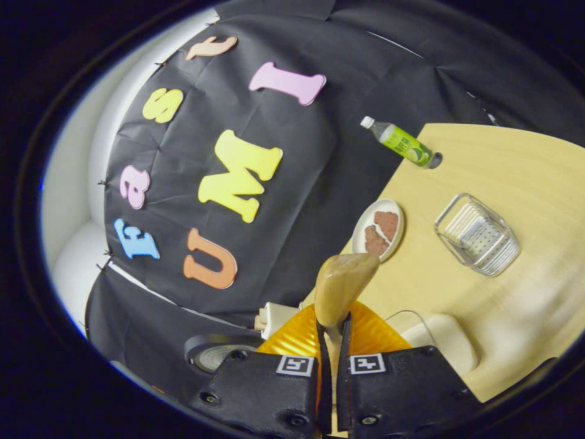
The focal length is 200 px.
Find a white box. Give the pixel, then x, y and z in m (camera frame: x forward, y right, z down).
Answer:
(274,317), at (0.644, -0.083, 0.405)

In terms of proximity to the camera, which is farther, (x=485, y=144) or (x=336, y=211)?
(x=336, y=211)

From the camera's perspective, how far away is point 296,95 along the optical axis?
24.44 inches

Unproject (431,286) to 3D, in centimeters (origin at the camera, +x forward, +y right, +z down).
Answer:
(27.3, 24.8, 14.1)

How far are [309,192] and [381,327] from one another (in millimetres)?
712

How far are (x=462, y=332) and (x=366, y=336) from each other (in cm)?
23.9

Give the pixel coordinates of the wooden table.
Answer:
(542, 177)

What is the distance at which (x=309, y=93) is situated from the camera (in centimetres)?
61.1

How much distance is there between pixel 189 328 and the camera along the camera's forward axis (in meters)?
0.85

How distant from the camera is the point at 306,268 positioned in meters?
0.90

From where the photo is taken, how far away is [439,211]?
32.7 centimetres

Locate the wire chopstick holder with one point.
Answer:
(478, 235)

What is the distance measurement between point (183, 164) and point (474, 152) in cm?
104.7

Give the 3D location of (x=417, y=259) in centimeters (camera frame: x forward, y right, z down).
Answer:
(34.1, 25.5, 9.6)

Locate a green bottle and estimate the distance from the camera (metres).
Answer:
(405, 143), 0.371 metres

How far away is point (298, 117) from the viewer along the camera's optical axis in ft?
2.17

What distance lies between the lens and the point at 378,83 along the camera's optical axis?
1.744 ft

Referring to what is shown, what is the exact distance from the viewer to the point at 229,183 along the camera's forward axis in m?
0.81

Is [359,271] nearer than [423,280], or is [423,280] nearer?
[359,271]

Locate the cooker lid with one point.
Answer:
(216,355)

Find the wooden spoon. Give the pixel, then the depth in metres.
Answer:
(341, 281), 0.092 metres

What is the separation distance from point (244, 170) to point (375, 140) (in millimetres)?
538

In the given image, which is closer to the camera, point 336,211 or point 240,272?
point 336,211
